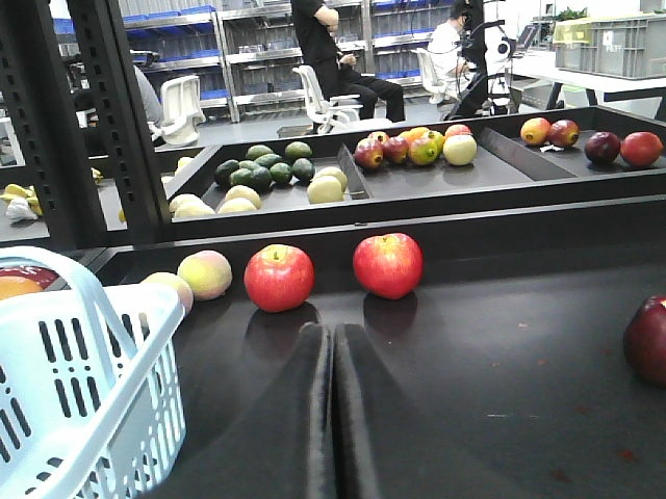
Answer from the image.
For the dark apple located at [389, 259], the width is 0.096 m.
Between the dark apple located at [389, 259] and the basket located at [94, 421], the one lying at greater depth is the dark apple.
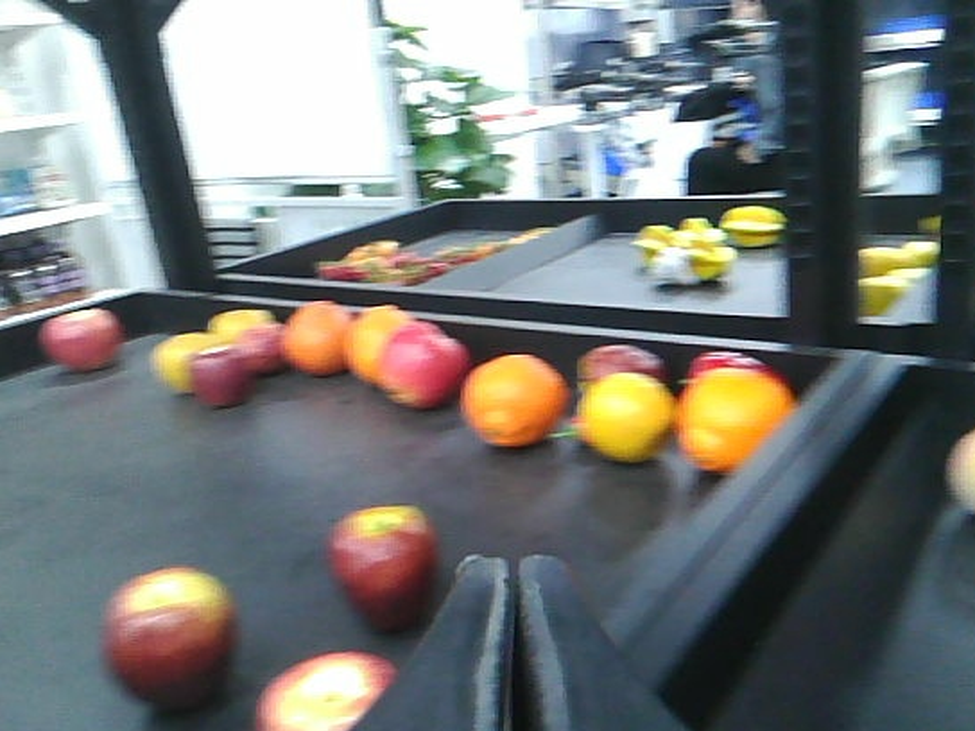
For the lemon located at [624, 407], the width is 0.084 m.
Between the dark apple located at [380, 547] and the lemon located at [624, 407], the one lying at greater depth is the lemon.
